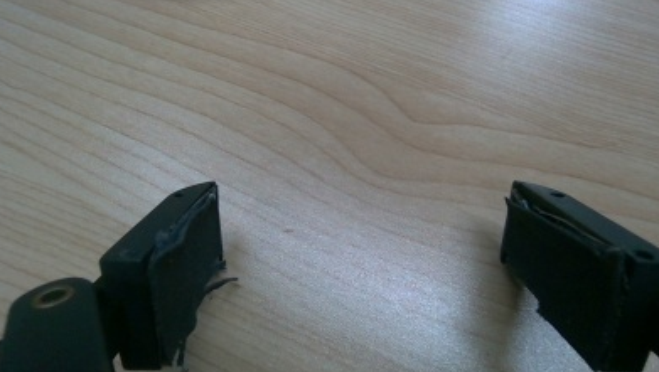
Could you estimate how far the spot at pixel <223, 186> is from the camera in millimeters? Digits only. 116
200mm — is the spot at pixel <157, 71> closer than that to the camera? Yep.
nearer the camera? the spot at pixel <376, 44> or the spot at pixel <558, 143> spot at pixel <558, 143>
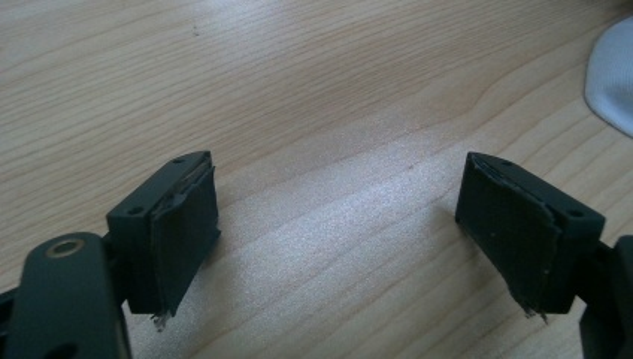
Could you estimate how far the spot at pixel <577, 208> is from the camera in millimeters? Digits only. 64
250mm — is the spot at pixel <145, 139> closer than that to the camera? Yep.
nearer the camera? the spot at pixel <206, 286> or the spot at pixel <336, 63> spot at pixel <206, 286>
